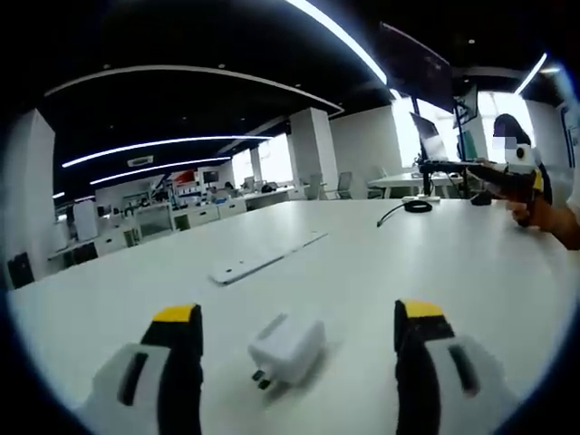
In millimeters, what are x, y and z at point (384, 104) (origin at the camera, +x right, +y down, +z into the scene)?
(2356, -2928, 3950)

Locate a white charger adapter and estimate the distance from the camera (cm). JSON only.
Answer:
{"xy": [288, 349], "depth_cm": 9.5}

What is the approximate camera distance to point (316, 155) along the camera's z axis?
13.518 feet

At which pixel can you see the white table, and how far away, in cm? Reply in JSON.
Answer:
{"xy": [362, 272], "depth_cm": 24.2}

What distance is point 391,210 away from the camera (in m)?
0.517

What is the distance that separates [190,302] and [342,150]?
534.8 cm

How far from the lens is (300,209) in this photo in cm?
82.1

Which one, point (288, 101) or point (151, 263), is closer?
point (151, 263)

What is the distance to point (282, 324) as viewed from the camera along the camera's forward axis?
118 millimetres

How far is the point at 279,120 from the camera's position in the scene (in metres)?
4.620

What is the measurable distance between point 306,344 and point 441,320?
0.083 meters

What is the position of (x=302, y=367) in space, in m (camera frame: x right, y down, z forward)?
(0.005, 0.099, 0.097)

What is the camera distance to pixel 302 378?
0.102 metres

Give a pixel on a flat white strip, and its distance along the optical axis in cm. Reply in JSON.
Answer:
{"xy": [267, 260], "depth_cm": 32.9}

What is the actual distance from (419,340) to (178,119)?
177.02 inches

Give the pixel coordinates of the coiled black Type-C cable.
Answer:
(417, 207)

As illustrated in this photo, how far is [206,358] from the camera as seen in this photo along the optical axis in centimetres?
12.1

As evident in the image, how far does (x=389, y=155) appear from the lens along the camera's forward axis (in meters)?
4.175

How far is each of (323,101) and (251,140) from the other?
2.770 m

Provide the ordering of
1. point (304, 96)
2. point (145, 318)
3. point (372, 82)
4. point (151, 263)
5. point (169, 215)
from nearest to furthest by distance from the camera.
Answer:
point (145, 318)
point (151, 263)
point (169, 215)
point (372, 82)
point (304, 96)

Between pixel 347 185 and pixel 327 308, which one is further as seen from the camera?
pixel 347 185
